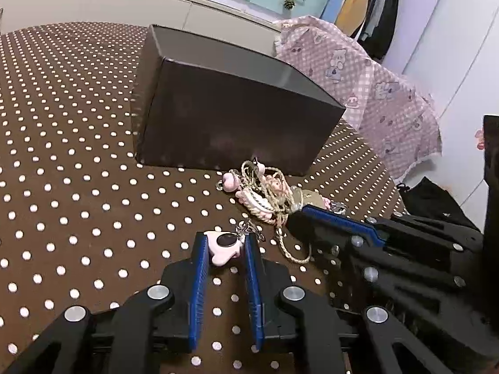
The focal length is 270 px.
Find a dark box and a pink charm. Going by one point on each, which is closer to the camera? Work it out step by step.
Dark box: pixel (225, 113), depth ≈ 15.5 cm
Pink charm: pixel (222, 248), depth ≈ 12.3 cm
Comparison: 12.3 < 15.5
Closer to the camera: pink charm
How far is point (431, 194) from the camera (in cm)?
101.5
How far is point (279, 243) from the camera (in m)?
0.15
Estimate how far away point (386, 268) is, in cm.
10.7
